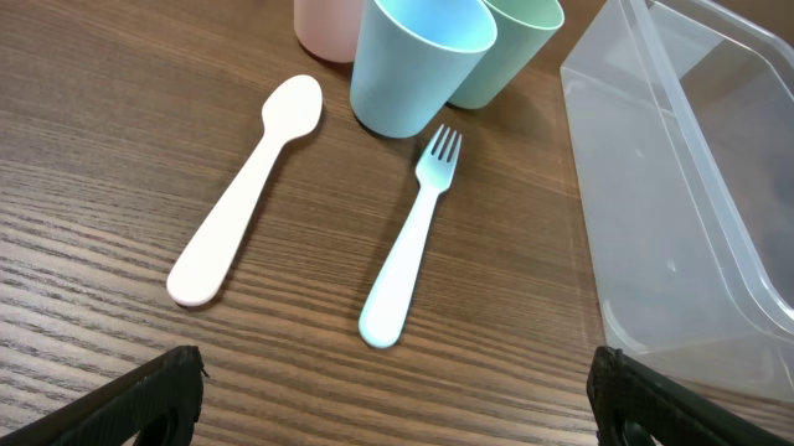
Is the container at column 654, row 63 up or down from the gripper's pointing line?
Up
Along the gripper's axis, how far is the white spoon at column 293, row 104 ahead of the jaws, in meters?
Approximately 0.188 m
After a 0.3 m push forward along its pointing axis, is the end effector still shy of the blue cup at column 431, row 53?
No
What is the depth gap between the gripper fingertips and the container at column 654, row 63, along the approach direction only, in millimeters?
Approximately 216 mm
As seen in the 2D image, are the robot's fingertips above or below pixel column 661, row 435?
Above
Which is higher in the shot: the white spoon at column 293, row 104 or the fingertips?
The white spoon at column 293, row 104
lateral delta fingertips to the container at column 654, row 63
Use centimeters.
Right by 17.1 cm
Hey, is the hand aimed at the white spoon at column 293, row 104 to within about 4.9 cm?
No
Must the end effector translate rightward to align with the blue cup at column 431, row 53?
Yes
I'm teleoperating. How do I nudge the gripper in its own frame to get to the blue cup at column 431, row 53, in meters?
Right by 0.017 m, up by 0.060 m, forward by 0.150 m
